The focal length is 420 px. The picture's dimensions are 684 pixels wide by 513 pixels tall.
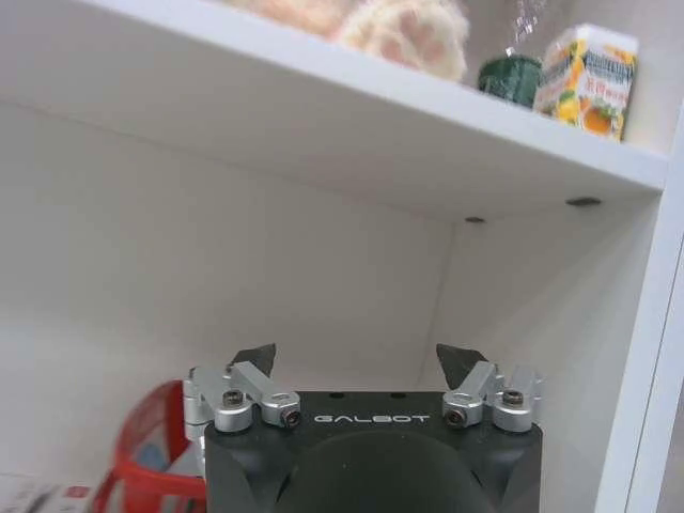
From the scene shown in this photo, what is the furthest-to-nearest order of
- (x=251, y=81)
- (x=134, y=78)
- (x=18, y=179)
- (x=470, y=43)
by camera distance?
(x=470, y=43) → (x=18, y=179) → (x=134, y=78) → (x=251, y=81)

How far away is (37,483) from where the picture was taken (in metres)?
0.338

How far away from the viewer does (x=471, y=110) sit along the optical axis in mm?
196

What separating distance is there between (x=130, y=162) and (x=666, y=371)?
429 mm

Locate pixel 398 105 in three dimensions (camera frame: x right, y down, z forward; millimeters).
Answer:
(28, -71, 193)

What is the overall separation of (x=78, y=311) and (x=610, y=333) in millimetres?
416

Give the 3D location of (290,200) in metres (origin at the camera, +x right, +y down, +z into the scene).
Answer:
(-0.047, -0.059, 0.415)

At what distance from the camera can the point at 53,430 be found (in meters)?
0.377

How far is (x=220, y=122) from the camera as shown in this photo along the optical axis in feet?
0.915

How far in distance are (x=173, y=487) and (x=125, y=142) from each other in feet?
0.995

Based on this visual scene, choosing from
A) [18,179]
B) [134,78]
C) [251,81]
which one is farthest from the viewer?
[18,179]

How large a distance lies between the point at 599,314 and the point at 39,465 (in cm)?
46.7

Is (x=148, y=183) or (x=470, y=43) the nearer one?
(x=148, y=183)

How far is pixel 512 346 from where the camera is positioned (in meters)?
0.308

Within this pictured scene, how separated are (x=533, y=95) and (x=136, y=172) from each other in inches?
13.43

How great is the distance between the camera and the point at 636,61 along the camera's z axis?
25.7cm

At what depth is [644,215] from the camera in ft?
0.740

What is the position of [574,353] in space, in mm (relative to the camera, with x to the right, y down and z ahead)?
(142, 56, 250)

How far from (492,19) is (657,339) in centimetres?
38.5

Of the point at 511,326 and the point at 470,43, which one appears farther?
the point at 470,43

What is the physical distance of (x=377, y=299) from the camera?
0.434 metres

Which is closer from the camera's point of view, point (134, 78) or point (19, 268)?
point (134, 78)

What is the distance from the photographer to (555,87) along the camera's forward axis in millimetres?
258
